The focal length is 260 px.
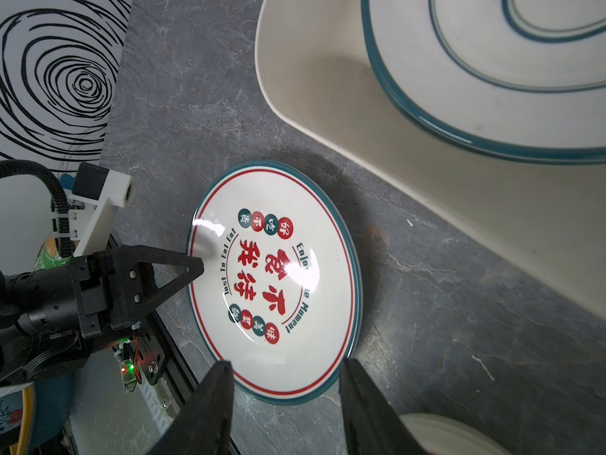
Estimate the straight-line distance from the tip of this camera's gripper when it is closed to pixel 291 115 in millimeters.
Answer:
118

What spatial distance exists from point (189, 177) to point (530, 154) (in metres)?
0.31

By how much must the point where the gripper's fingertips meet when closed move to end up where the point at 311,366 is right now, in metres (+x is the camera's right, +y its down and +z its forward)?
(0.014, 0.054, 0.111)

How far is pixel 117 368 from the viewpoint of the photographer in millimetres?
421

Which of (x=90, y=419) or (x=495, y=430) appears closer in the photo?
(x=495, y=430)

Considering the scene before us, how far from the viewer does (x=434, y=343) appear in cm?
17.7

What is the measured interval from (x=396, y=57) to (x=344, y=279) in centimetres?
13.2

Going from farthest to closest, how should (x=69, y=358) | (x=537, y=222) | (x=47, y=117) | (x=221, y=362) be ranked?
(x=47, y=117) → (x=69, y=358) → (x=537, y=222) → (x=221, y=362)

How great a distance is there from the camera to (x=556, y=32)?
124 millimetres

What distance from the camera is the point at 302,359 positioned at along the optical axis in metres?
0.21

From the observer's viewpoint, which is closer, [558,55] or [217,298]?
[558,55]

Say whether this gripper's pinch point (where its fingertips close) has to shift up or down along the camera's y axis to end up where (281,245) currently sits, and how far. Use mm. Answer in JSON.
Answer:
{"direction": "up", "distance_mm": 35}

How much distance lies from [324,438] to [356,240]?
163mm

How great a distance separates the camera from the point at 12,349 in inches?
7.65

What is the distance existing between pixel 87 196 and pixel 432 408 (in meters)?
0.33

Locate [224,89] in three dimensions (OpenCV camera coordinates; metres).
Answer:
(-0.087, -0.141, 0.271)

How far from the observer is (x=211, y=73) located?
279 mm

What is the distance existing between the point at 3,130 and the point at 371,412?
2.072 ft

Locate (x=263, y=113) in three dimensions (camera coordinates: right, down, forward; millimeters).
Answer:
(-39, -104, 243)

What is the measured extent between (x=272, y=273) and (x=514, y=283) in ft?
0.55

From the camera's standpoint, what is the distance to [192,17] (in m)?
0.29

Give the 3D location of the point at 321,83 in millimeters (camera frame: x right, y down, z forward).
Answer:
(13, -103, 194)

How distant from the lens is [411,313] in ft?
0.60

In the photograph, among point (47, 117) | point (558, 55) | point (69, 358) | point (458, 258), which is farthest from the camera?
point (47, 117)

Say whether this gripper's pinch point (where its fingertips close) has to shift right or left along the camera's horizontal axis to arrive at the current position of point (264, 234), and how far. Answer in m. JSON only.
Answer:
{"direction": "left", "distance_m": 0.029}

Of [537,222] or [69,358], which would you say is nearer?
[537,222]

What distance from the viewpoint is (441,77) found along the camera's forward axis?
0.14 meters
